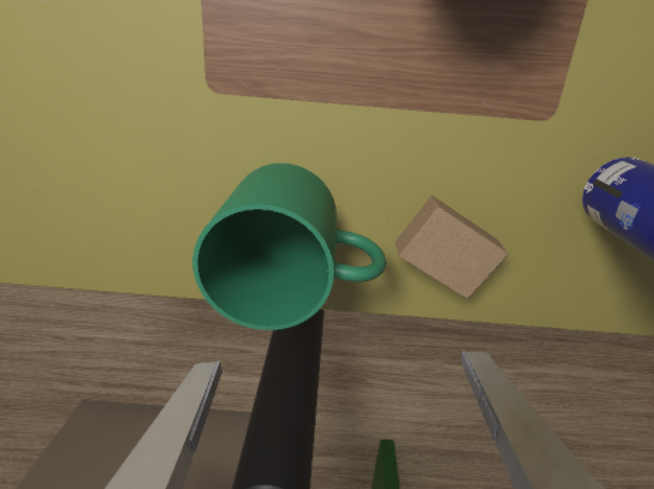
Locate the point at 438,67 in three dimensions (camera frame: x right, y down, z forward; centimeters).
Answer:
(7.7, -12.2, 30.7)

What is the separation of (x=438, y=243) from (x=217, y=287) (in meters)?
0.162

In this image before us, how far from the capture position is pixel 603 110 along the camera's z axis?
0.313 meters

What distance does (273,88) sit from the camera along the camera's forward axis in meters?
0.317

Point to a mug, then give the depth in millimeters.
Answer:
[276, 250], 363 millimeters

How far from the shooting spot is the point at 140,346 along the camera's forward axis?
1430 millimetres

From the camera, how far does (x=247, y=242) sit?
36.1 cm

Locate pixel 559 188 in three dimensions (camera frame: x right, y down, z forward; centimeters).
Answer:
(18.0, -4.3, 33.7)

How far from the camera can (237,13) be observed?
0.982ft

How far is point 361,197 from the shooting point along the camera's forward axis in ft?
1.135

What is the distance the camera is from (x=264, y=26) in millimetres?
302

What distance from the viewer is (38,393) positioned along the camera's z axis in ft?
5.001

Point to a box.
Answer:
(449, 248)

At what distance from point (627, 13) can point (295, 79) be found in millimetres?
224
